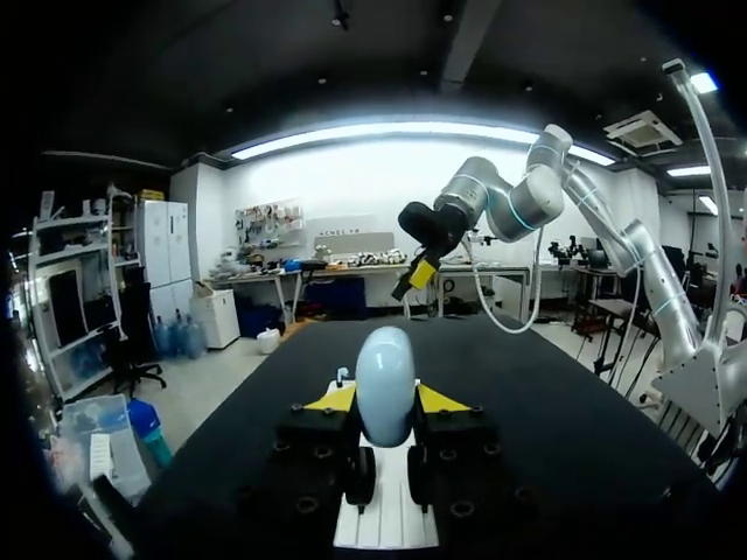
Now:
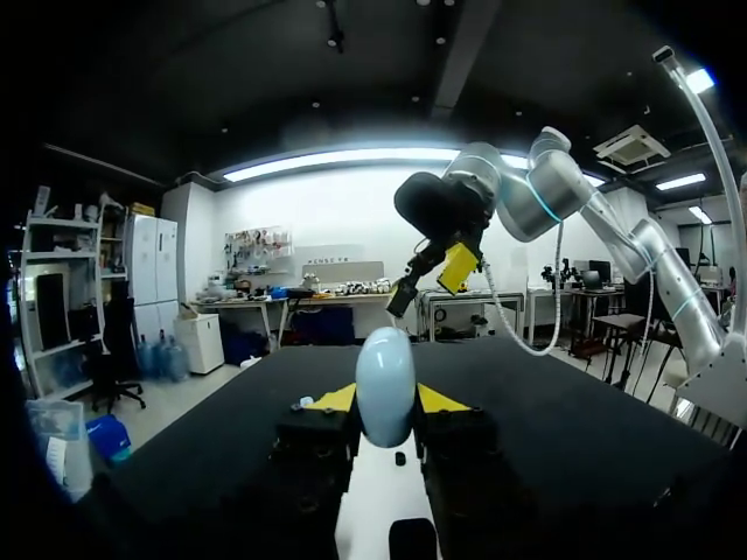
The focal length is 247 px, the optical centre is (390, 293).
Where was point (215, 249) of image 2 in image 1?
[226, 225]
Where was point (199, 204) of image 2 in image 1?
[207, 184]
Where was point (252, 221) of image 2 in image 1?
[262, 196]
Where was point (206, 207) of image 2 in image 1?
[214, 185]
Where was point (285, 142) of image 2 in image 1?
[292, 120]
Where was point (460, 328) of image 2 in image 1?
[468, 298]
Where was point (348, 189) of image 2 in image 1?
[357, 162]
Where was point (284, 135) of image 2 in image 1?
[290, 113]
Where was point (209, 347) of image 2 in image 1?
[225, 322]
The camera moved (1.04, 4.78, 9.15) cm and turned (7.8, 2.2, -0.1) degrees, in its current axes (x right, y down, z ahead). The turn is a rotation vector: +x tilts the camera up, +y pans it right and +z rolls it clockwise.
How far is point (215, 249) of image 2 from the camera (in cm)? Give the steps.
Match in image 1: (226, 225)
Lens distortion: too large to triangulate
Depth by eye ≈ 303.8 cm
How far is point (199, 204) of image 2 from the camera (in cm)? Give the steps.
Match in image 1: (207, 184)
Lens distortion: too large to triangulate
Depth by eye ≈ 267.0 cm
